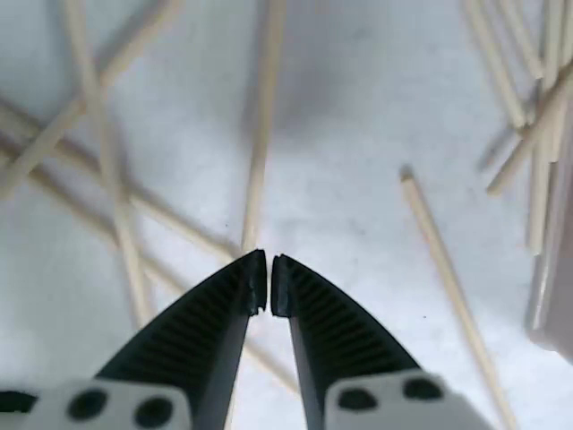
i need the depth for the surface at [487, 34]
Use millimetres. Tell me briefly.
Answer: 154 millimetres.
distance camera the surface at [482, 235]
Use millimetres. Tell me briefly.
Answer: Roughly 181 millimetres.
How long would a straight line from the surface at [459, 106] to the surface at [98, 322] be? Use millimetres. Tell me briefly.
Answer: Approximately 171 millimetres.
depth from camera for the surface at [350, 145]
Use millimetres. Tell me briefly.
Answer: 161 millimetres.
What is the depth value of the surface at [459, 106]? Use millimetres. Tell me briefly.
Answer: It's 162 millimetres away.
